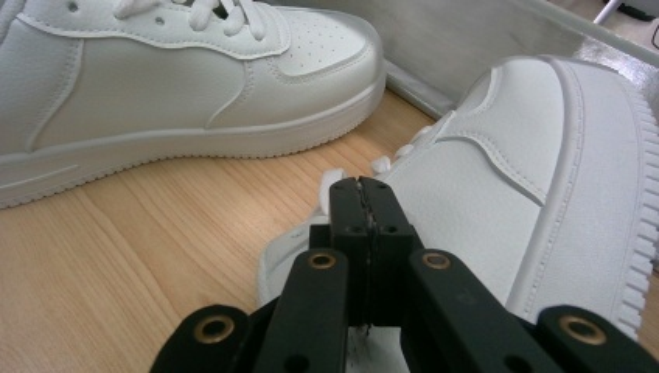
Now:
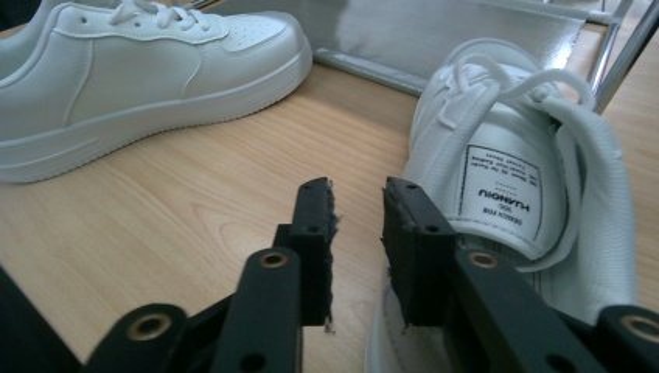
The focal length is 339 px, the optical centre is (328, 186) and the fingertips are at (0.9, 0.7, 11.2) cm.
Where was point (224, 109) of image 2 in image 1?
[261, 145]
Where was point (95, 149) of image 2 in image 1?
[73, 178]
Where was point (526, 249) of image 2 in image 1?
out of view
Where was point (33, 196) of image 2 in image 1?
out of view
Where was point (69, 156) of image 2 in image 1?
[32, 185]
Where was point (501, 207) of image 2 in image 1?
out of view
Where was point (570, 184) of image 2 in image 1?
out of view
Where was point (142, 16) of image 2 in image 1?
[169, 7]
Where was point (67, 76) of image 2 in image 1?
[37, 90]
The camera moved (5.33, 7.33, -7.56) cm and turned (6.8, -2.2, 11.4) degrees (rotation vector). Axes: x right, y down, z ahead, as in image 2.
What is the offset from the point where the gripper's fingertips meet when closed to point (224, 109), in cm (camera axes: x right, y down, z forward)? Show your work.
In image 1: (261, 145)
Lens distortion: small
Without the rotation = (261, 145) rotated by (-6.8, 2.2, -11.4) degrees = (272, 198)
Shift in y = 198 − 109 = 89 px
Pixels from centre = 198 − 186 = 12 px
Depth = (focal length × move down − pixels from centre × move ahead) ÷ shift = (339 × 7.33 − 12 × (-7.56)) ÷ 89 = (2484.87 − (-90.72)) ÷ 89 = 2575.59 ÷ 89 = 28.9 cm
Right of the camera = (x − centre x) × depth ÷ focal length = (224 − 328) × 28.9 ÷ 339 = -8.9 cm
Down from the camera = (y − centre y) × depth ÷ focal length = (109 − 186) × 28.9 ÷ 339 = -6.6 cm
Offset = (right, down, depth) − fingertips = (-8.9, -6.6, 28.9) − (0.9, 0.7, 11.2) = (-9.8, -7.3, 17.7) cm
Is that point where the fingertips would close? no
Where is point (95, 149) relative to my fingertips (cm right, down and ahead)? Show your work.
In image 1: (73, 178)
Lens distortion: small
Without the rotation = (73, 178) rotated by (-6.8, 2.2, -11.4) degrees = (97, 266)
Shift in y = 266 − 149 = 117 px
Pixels from centre = 266 − 186 = 80 px
Depth = (focal length × move down − pixels from centre × move ahead) ÷ shift = (339 × 7.33 − 80 × (-7.56)) ÷ 117 = (2484.87 − (-604.8)) ÷ 117 = 3089.67 ÷ 117 = 26.4 cm
Right of the camera ≈ -18.4 cm
Down from the camera ≈ -2.8 cm
Offset = (right, down, depth) − fingertips = (-18.4, -2.8, 26.4) − (0.9, 0.7, 11.2) = (-19.3, -3.5, 15.2) cm
Is that point where the fingertips would close? no
